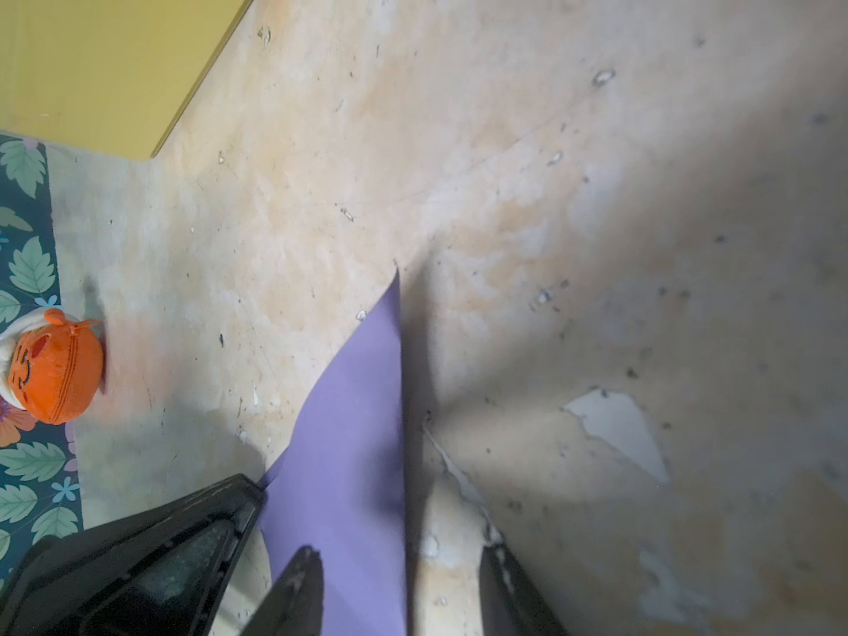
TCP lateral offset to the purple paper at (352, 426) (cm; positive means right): -1.3
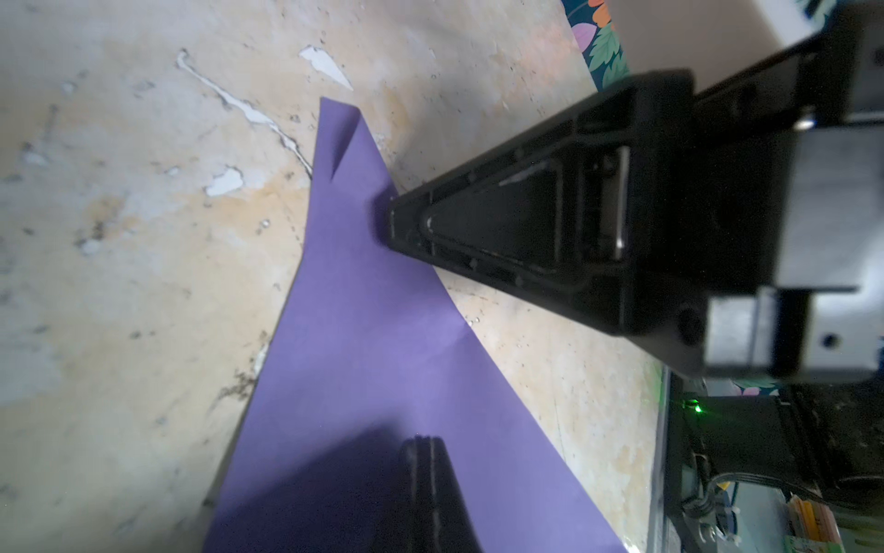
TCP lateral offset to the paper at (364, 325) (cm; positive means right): -2.0
